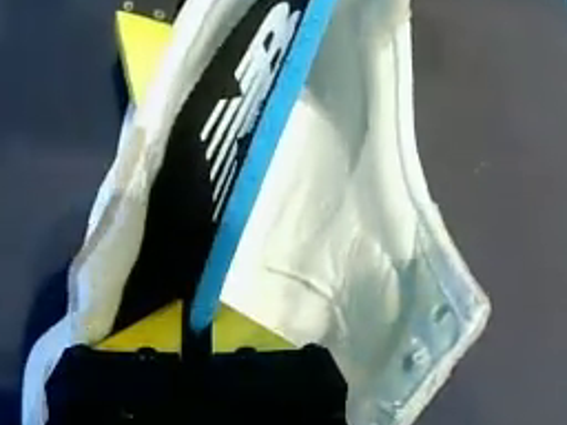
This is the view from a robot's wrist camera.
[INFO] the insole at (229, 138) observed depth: 10.5 centimetres
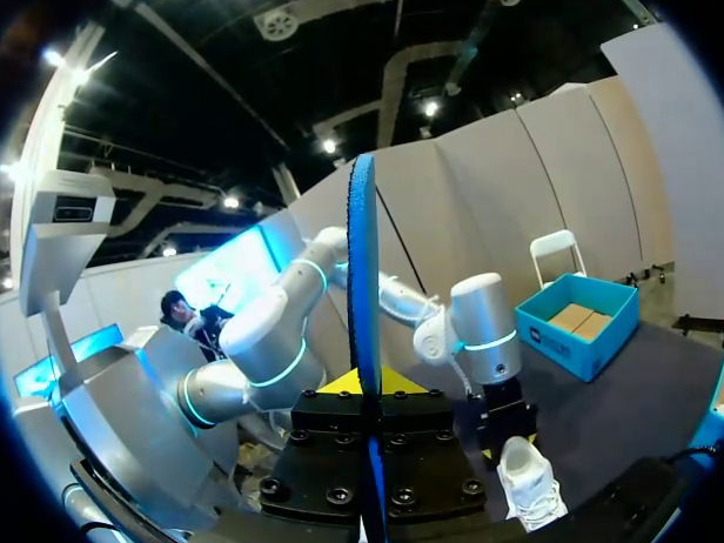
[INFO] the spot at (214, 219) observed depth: 481.9 centimetres
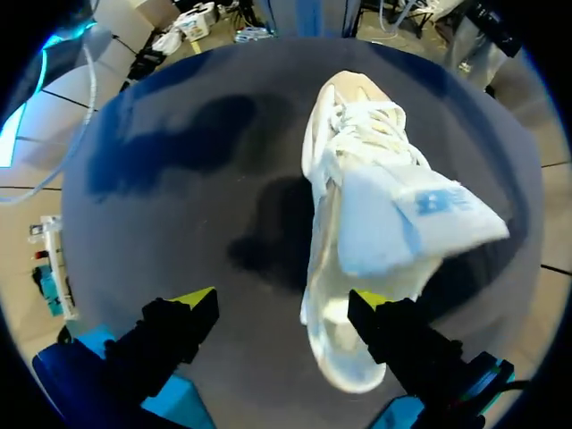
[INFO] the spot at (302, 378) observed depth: 21.1 centimetres
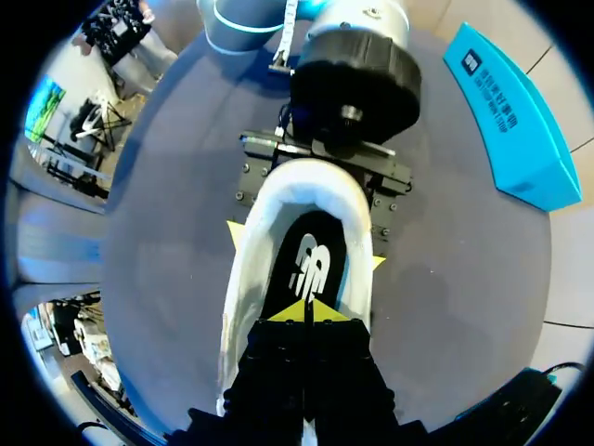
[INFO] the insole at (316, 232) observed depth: 14.5 centimetres
